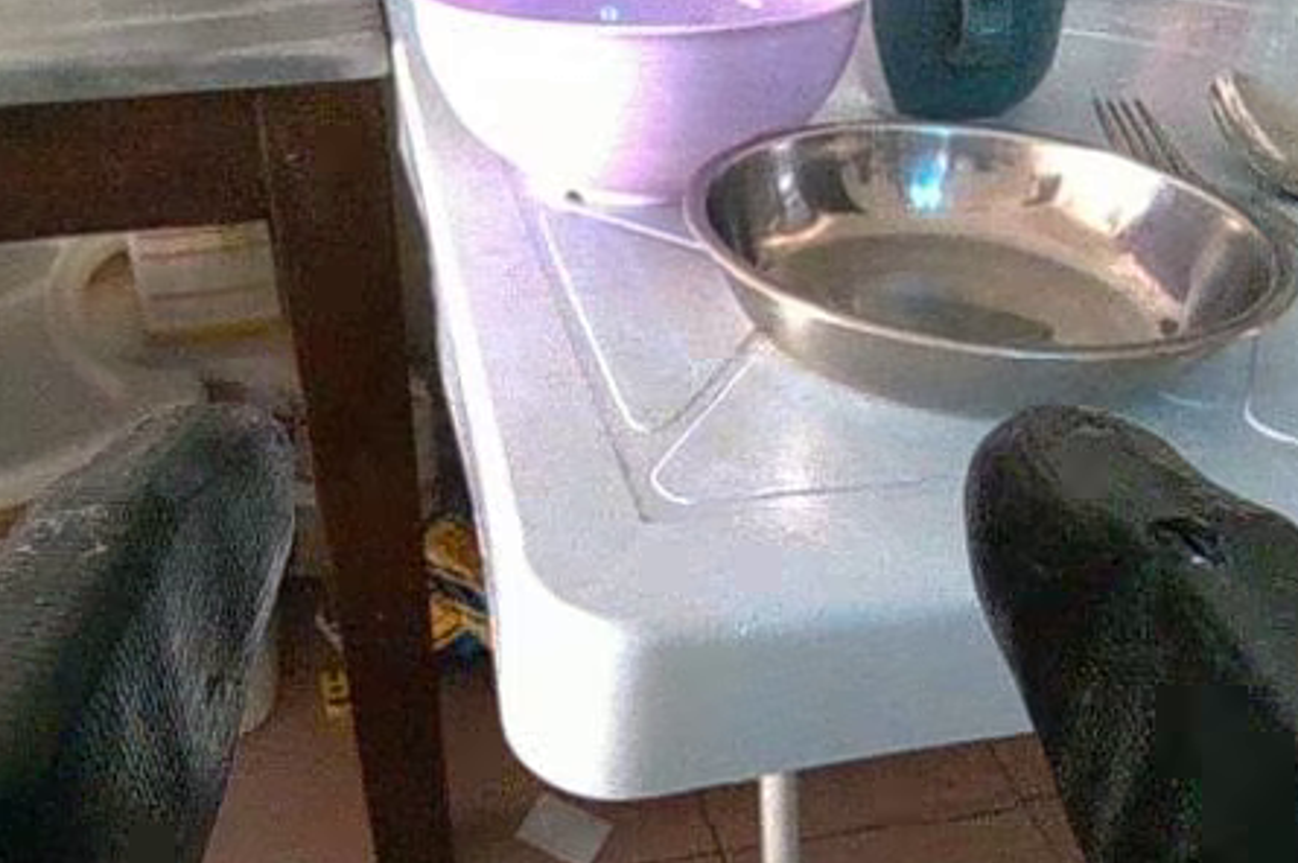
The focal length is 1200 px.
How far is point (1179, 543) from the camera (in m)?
0.074
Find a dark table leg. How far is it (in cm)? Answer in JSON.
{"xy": [325, 135], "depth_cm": 58.2}
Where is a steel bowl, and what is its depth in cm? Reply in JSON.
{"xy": [978, 272], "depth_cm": 31.8}
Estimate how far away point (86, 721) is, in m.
0.062
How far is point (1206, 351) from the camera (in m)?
0.244
